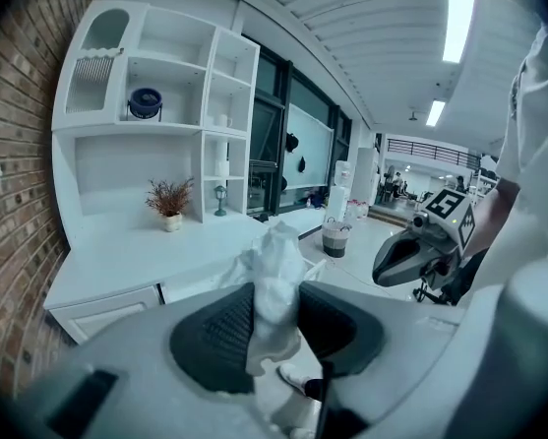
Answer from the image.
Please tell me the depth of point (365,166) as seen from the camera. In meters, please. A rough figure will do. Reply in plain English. The camera is separated from point (365,166) by 3.29 meters.
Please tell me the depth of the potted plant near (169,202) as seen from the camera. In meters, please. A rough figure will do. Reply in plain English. The camera is separated from the potted plant near (169,202) by 0.60 meters.
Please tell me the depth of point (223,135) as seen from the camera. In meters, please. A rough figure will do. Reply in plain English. The camera is separated from point (223,135) by 0.72 meters.
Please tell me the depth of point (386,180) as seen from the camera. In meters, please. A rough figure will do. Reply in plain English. The camera is separated from point (386,180) by 4.93 meters.
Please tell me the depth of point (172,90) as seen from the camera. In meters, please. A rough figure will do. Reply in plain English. The camera is separated from point (172,90) by 0.58 meters.
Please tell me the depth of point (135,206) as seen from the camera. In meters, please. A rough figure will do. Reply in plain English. The camera is separated from point (135,206) by 0.68 meters.
